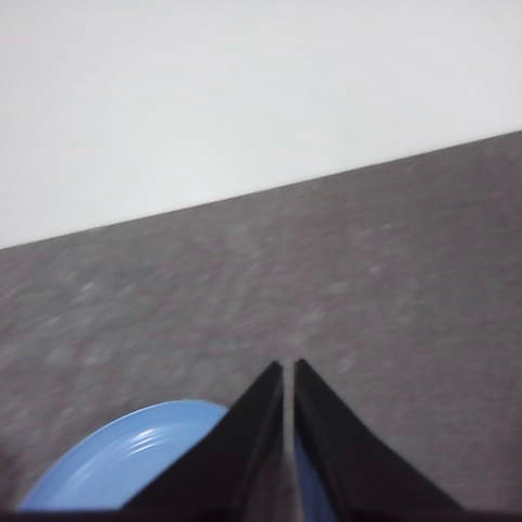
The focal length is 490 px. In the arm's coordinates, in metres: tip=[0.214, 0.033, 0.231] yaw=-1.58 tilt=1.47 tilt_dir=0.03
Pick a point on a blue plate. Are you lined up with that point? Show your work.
Blue plate: at (131, 458)
Spot straight below the gripper: below the picture
Error right in the picture ≈ -0.199 m
Error up in the picture ≈ 0.181 m
Picture right, in the arm's axes = (cos(yaw), sin(yaw)) = (cos(-1.58), sin(-1.58)) = (-0.009, -1.000)
Picture up, in the arm's axes = (-sin(yaw), cos(yaw)) = (1.000, -0.009)
Move = error right × picture right + error up × picture up = -0.199 × (-0.009, -1.000) + 0.181 × (1.000, -0.009) = (0.183, 0.197) m
New position = tip + move = (0.214, 0.033) + (0.183, 0.197) = (0.397, 0.230) m
Distance to move = √(0.183² + 0.197²) = 0.269 m
Lined up (within 0.02 m)? 0.269 ≥ 0.02, so no
